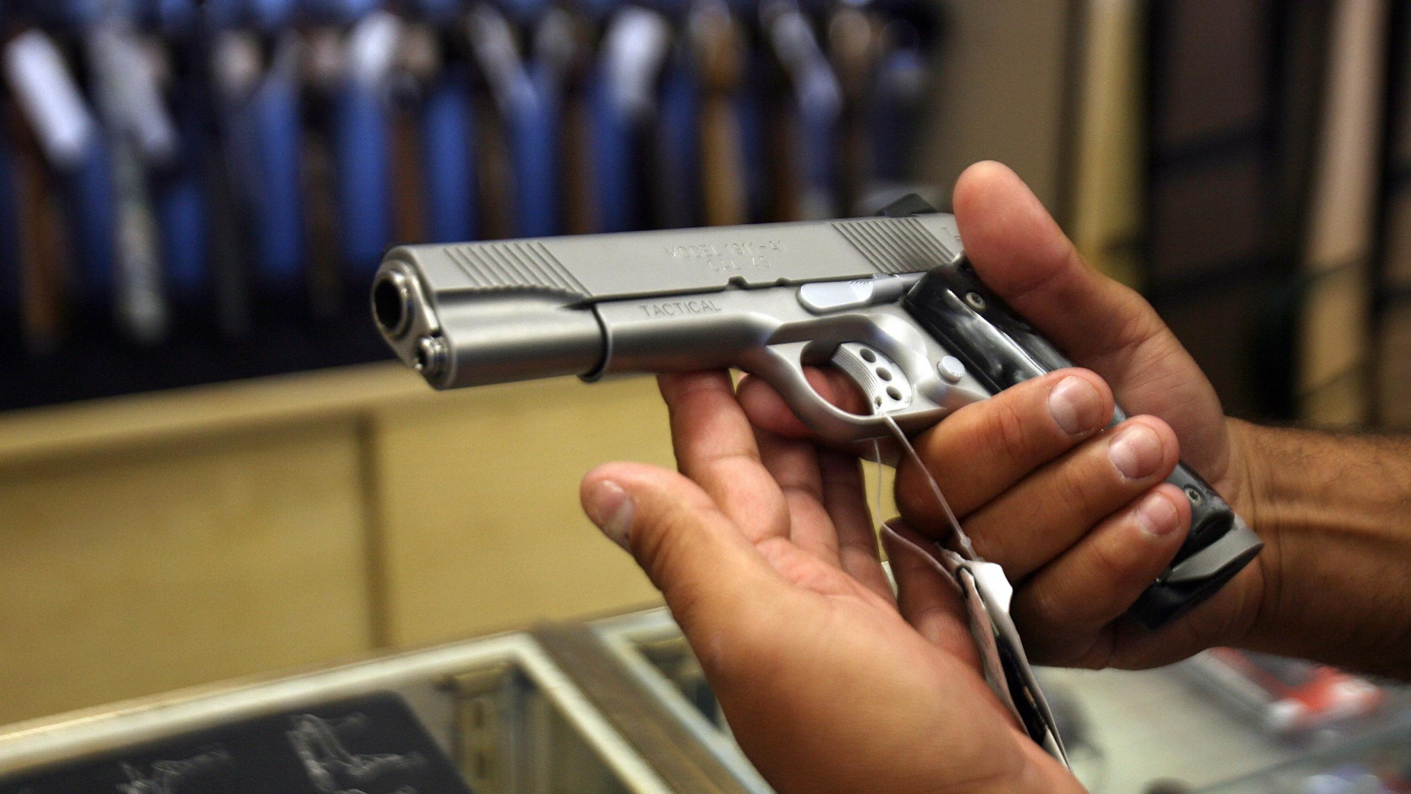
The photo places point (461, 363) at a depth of 12.5 in.
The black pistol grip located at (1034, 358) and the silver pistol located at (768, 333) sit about 2.6 in from each other.
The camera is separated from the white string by 14.5 in.
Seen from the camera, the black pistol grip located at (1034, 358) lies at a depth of 14.6 in.
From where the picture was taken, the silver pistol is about 14.2 in away.
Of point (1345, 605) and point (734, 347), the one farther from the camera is point (1345, 605).
